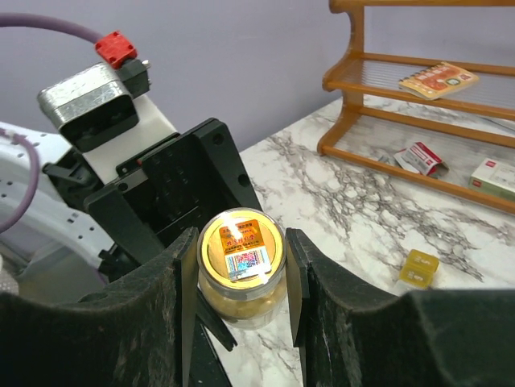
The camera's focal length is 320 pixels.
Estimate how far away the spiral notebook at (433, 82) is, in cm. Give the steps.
True size ≈ 10.8 cm
Endpoints: (409, 92), (466, 70)
Size in pixels = √((466 - 409)² + (92 - 70)²) = 61 px
Depth = focal length × true size / size in pixels = 320 × 10.8 / 61 = 56.7 cm
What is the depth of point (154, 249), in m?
0.197
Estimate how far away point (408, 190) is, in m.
0.595
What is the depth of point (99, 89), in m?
0.166
